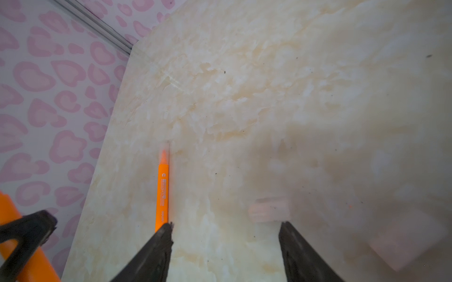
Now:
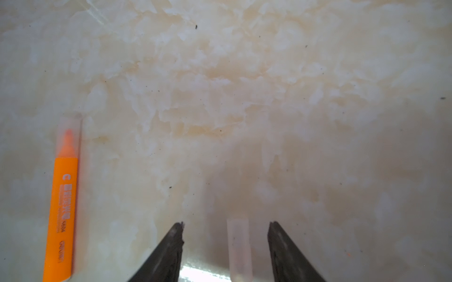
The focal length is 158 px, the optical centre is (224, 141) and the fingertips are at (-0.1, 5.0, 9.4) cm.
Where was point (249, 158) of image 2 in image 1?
[263, 145]
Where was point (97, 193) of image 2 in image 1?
[178, 183]
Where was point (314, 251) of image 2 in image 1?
[319, 206]
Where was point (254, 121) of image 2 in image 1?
[264, 119]
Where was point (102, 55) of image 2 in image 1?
[178, 105]
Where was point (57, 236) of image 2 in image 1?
[160, 208]
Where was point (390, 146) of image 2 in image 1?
[378, 111]
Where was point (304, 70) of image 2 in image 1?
[297, 74]
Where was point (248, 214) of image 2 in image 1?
[266, 184]
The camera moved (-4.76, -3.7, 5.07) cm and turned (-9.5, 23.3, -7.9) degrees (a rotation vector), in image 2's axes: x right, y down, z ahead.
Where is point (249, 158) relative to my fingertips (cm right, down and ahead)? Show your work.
In image 1: (263, 145)
Lens distortion: small
Without the rotation = (263, 145) rotated by (9.5, -23.3, 7.9) degrees = (199, 119)
Shift in x = 199 - 249 = -50 px
Pixels from centre = 199 - 224 = -25 px
Depth = (focal length * move right - pixels from centre * move ahead) / shift = (158 * (-4.76) - (-25) * 5.07) / (-50) = (-752.08 - (-126.75)) / (-50) = -625.33 / (-50) = 12.5 cm
Right of the camera: about 1.9 cm
Down from the camera: about 1.2 cm
From the fingertips = (right, down, depth) - fingertips = (1.9, 1.2, 12.5) - (-0.1, 5.0, 9.4) = (2.0, -3.8, 3.1) cm
Between the fingers? no
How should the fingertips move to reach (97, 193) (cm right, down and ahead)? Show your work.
In image 1: (178, 183)
Lens distortion: small
Without the rotation = (178, 183) rotated by (9.5, -23.3, 7.9) degrees = (91, 149)
Shift in y = 149 - 193 = -44 px
Pixels from centre = 149 - 141 = 8 px
Depth = (focal length * move down - pixels from centre * move ahead) / shift = (158 * (-3.7) - 8 * 5.07) / (-44) = (-584.6 - 40.56) / (-44) = -625.16 / (-44) = 14.2 cm
Right of the camera: about -11.5 cm
Down from the camera: about 4.3 cm
From the fingertips = (right, down, depth) - fingertips = (-11.5, 4.3, 14.2) - (-0.1, 5.0, 9.4) = (-11.4, -0.7, 4.8) cm
Between the fingers? no
